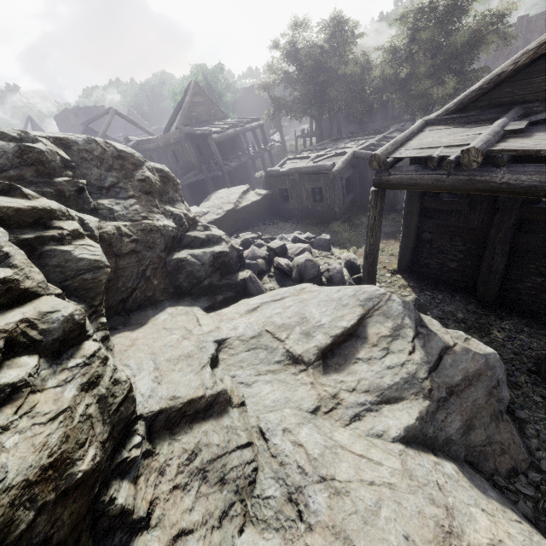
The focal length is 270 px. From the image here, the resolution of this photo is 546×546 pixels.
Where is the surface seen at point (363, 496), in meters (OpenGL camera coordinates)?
(1.12, -2.78, -3.40)

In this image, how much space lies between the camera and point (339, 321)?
5980 mm

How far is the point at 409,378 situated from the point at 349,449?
189 cm

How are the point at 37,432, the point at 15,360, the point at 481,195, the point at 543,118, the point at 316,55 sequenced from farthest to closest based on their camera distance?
the point at 316,55 → the point at 481,195 → the point at 543,118 → the point at 15,360 → the point at 37,432

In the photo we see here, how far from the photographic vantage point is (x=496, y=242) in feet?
23.9

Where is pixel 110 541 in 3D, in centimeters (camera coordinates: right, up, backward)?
(-168, -278, -282)

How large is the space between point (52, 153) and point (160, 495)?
251 inches

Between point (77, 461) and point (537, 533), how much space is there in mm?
5958

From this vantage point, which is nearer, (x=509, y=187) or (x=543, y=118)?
(x=509, y=187)

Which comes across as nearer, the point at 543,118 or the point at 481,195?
the point at 543,118

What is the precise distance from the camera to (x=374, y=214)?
782cm

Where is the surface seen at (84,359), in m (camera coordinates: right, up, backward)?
(-2.10, -0.97, -3.05)

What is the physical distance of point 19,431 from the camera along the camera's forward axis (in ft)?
7.22

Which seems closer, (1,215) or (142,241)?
(1,215)

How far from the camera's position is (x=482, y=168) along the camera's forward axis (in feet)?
18.0

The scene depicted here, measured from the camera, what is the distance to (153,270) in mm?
6918

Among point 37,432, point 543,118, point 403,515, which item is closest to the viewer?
point 37,432

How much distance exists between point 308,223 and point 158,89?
56735 mm

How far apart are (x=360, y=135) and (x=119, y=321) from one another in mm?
21483

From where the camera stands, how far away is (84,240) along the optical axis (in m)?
4.55

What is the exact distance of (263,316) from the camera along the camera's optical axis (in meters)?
6.64

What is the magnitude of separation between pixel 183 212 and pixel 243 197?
8446mm

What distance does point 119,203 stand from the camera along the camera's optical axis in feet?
21.3
